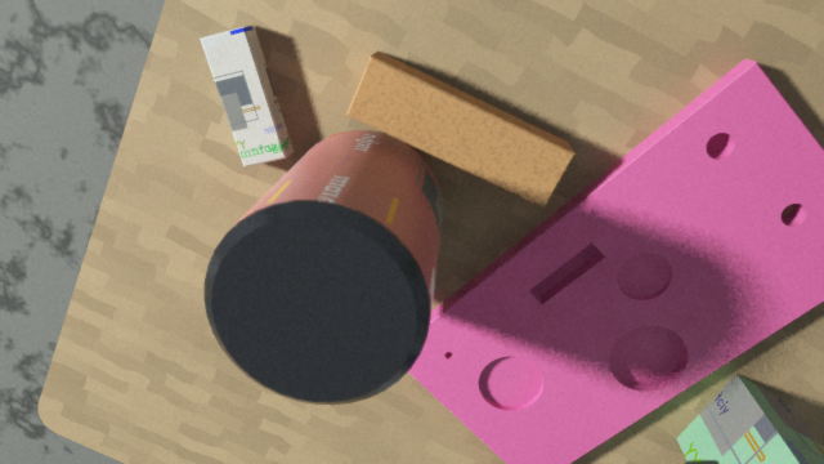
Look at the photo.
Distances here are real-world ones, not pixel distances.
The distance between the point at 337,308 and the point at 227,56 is 5.3 inches.
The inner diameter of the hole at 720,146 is 0.5 inches.
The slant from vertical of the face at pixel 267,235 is 90 degrees.
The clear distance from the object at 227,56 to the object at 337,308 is 0.2 inches.
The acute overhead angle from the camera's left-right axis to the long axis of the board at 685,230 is 44 degrees.
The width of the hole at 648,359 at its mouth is 1.5 inches.
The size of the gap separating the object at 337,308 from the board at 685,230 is 1.0 inches.
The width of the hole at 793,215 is 0.4 inches.
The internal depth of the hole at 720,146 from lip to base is 0.4 inches.
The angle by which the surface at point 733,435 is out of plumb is 0 degrees.
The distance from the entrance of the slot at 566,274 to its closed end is 0.4 inches.
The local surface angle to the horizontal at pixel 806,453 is 90 degrees.
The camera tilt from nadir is 22 degrees.
